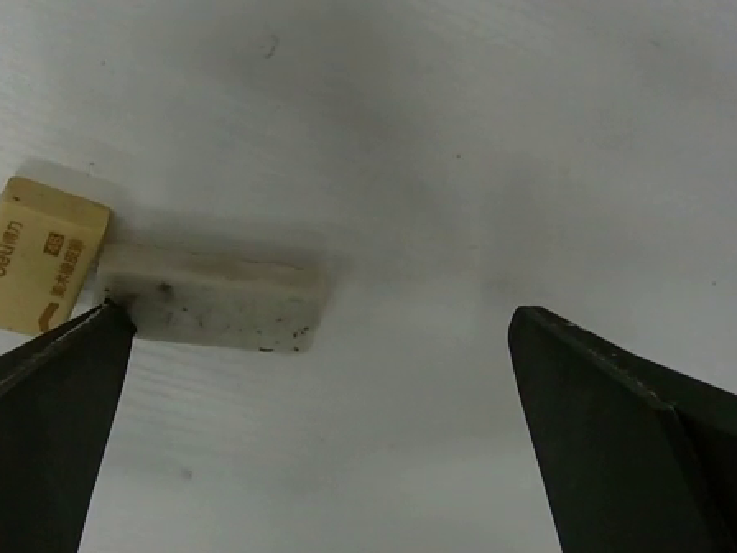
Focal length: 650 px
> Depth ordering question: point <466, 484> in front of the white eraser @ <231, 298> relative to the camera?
no
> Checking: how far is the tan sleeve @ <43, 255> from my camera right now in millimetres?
132 mm
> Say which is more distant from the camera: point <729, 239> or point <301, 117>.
point <729, 239>
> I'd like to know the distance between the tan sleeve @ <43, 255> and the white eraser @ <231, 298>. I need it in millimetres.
43 mm
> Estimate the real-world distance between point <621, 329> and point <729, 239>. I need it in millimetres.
39 mm
